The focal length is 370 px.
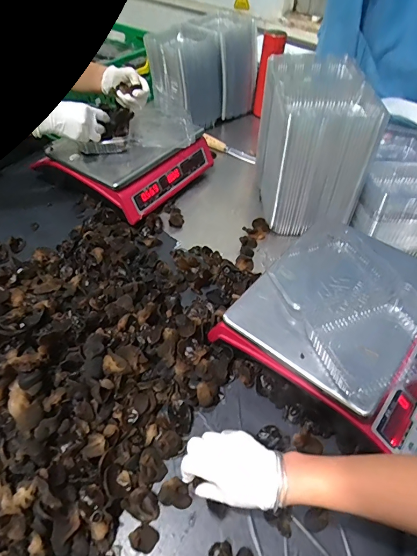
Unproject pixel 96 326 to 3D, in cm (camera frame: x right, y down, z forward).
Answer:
(-16.7, 7.2, 55.6)

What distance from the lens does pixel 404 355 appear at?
1.535 feet

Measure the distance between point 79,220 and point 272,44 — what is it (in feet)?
2.444

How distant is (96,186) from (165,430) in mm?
510

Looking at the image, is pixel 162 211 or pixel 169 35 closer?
pixel 162 211

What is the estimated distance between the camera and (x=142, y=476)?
46.3 cm

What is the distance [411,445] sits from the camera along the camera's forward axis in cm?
46.3

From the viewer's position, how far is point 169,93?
1056 millimetres

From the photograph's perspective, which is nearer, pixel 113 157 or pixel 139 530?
pixel 139 530

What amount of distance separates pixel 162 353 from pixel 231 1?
166.9 cm

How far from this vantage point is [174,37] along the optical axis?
1.073m

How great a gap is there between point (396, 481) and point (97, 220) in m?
0.678

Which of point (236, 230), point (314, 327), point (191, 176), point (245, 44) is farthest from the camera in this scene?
point (245, 44)

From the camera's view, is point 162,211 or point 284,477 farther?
point 162,211

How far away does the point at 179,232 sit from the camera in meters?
0.808

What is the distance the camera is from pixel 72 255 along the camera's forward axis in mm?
703

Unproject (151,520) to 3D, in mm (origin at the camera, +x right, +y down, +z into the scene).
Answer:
(-67, 288, 442)

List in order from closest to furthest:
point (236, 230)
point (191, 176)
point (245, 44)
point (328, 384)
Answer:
point (328, 384)
point (236, 230)
point (191, 176)
point (245, 44)

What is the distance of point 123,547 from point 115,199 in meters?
0.585

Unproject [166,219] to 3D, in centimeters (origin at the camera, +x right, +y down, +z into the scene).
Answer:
(-9.2, -12.7, 80.9)

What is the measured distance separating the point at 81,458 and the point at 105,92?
80.6cm

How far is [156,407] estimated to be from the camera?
511 mm

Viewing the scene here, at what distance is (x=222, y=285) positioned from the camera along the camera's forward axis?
67.2cm
